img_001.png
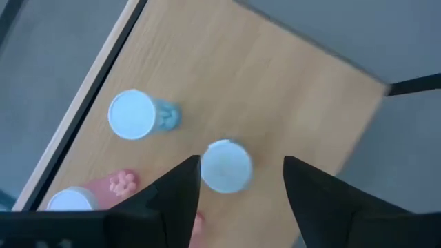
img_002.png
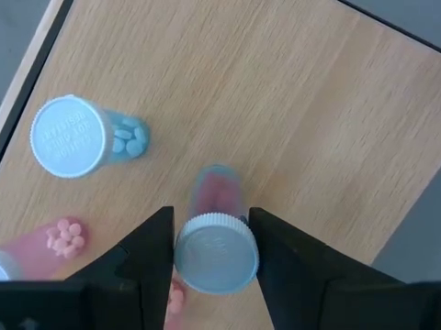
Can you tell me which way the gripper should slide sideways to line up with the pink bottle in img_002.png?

left

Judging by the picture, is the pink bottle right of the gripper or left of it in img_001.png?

left

